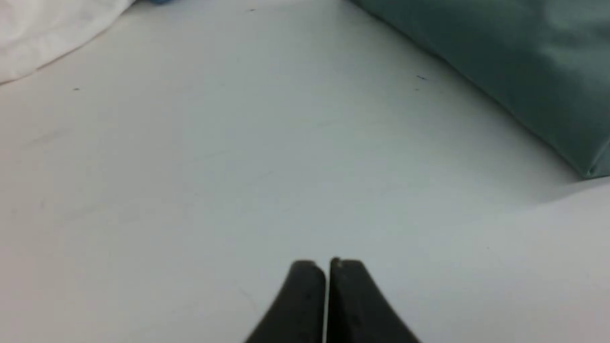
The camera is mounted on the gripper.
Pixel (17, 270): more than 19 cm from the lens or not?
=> Yes
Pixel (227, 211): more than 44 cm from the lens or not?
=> No
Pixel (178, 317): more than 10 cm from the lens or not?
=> Yes
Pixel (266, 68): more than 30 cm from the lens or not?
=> Yes
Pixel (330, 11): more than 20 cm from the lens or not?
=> Yes
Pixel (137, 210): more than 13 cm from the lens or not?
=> Yes
